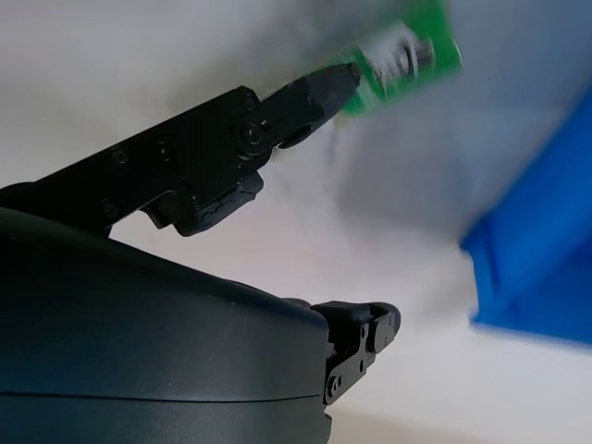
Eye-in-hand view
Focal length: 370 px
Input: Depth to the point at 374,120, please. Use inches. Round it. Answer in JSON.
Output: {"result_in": 9}
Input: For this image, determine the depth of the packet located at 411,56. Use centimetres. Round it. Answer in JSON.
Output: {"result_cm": 16}
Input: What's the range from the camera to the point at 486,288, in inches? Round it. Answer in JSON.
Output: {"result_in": 9}
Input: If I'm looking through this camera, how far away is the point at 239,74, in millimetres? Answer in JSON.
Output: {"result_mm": 235}
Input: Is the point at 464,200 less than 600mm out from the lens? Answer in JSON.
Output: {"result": true}
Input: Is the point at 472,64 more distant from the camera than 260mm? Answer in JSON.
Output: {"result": false}
